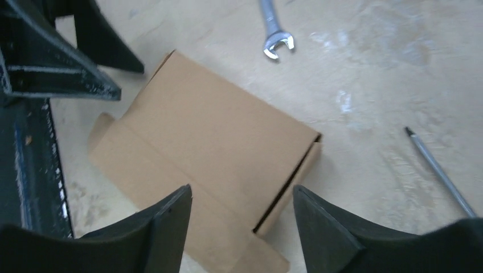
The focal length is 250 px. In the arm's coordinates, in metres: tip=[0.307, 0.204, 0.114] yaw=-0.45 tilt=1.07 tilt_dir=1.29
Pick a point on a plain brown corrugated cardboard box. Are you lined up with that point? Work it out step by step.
Plain brown corrugated cardboard box: at (198, 136)
Spot straight below the gripper: (262, 187)
Error right in the image ≈ -0.058 m
Error up in the image ≈ 0.045 m
Image right, in the arm's axes = (cos(yaw), sin(yaw)) = (cos(-0.45), sin(-0.45)) = (0.900, -0.435)
Image up, in the arm's axes = (-sin(yaw), cos(yaw)) = (0.435, 0.900)
Move = error right * image right + error up * image up = -0.058 * (0.900, -0.435) + 0.045 * (0.435, 0.900) = (-0.033, 0.066) m
Goal = tip + move = (0.307, 0.204) + (-0.033, 0.066) = (0.274, 0.270) m
Length of the move = sqrt((-0.033)^2 + 0.066^2) = 0.074 m
Lined up (within 0.02 m)? 0.074 >= 0.02, so no
